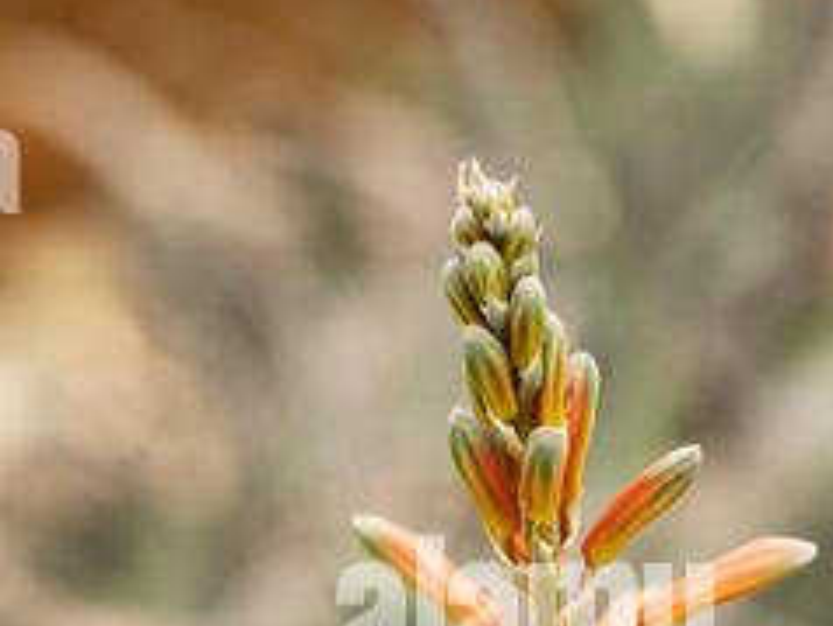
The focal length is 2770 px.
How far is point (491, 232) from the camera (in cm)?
28.3
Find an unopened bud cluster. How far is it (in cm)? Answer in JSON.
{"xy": [516, 375], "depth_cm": 28.7}
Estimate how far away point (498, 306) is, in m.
0.279
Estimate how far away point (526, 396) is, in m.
0.285
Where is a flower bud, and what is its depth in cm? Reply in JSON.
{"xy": [579, 424], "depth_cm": 29.8}
